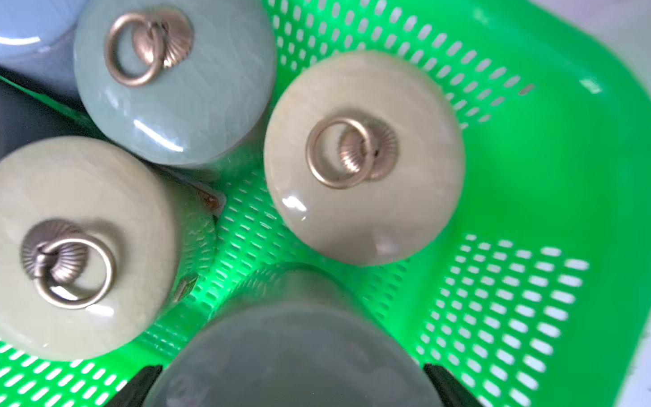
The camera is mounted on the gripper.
Q1. Is it the case that point (x=288, y=187) lies farther from the camera than point (x=234, y=400)?
A1. yes

Q2. Which of these two is further from the camera: point (x=435, y=346), point (x=257, y=71)? Use a full sentence.
A2. For point (x=435, y=346) versus point (x=257, y=71), the deeper object is point (x=435, y=346).

Q3. Is point (x=390, y=322) farther from the camera than point (x=319, y=39)?
A3. yes

